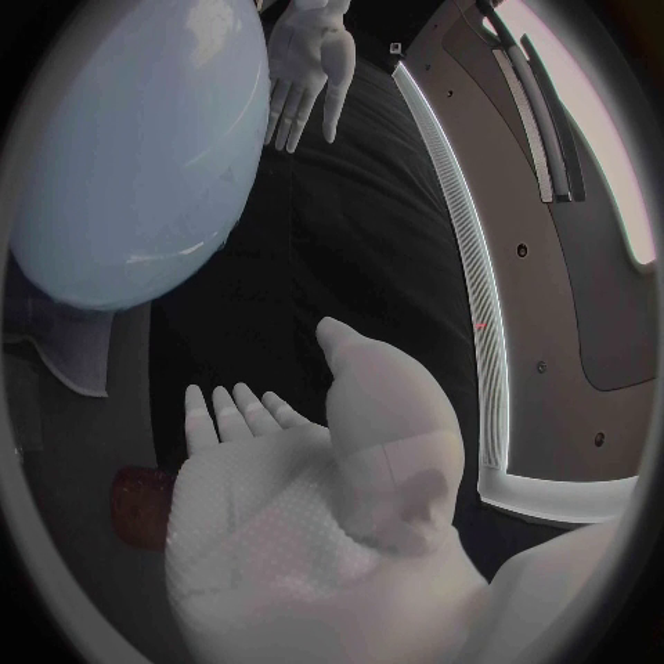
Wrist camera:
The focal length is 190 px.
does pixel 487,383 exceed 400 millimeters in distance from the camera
yes
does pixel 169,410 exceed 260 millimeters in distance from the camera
yes
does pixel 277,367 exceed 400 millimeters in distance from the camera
yes
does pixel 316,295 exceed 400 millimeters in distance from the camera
yes
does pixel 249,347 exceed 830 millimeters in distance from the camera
no
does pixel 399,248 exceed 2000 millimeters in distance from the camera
no
